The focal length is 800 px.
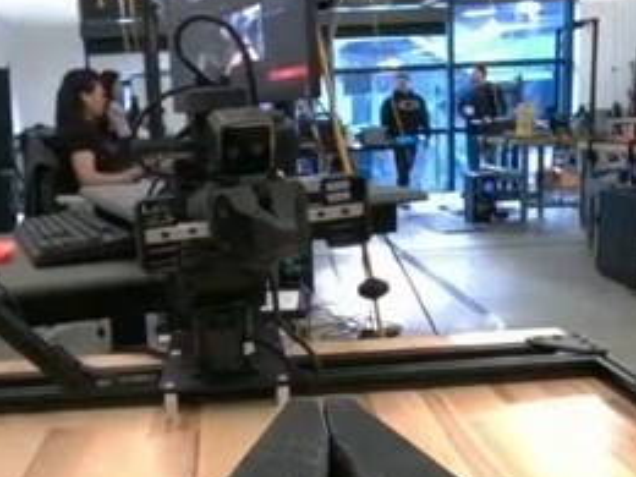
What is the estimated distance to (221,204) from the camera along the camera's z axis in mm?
577

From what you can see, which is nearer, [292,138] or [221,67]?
[292,138]

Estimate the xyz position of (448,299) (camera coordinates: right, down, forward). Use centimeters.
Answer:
(77.3, 37.6, 485.4)

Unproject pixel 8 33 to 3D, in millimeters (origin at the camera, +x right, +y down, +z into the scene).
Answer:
(-2123, -1401, 5376)

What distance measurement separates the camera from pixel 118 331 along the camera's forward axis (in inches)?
43.34

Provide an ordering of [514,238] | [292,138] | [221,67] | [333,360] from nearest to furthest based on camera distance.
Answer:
1. [292,138]
2. [333,360]
3. [221,67]
4. [514,238]

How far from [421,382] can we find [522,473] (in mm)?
203

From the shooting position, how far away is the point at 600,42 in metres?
6.242

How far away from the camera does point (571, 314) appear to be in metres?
4.588

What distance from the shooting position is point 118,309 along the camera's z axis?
1.062 meters

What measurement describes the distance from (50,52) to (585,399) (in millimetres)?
5347

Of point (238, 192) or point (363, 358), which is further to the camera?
point (363, 358)

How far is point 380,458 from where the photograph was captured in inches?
3.31

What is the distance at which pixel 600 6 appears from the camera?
20.449ft

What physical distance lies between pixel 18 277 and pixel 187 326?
0.358m

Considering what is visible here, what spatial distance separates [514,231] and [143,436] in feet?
20.797

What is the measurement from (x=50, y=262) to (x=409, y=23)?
5433 mm

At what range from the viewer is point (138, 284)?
3.498 ft

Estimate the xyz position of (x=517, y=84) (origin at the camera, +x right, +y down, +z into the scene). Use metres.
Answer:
(1.501, -1.162, 6.298)

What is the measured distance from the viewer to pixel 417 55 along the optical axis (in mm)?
6251

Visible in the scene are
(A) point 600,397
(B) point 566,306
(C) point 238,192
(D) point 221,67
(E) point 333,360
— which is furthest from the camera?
(B) point 566,306

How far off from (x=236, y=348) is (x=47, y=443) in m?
0.196

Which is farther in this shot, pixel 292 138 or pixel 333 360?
pixel 333 360
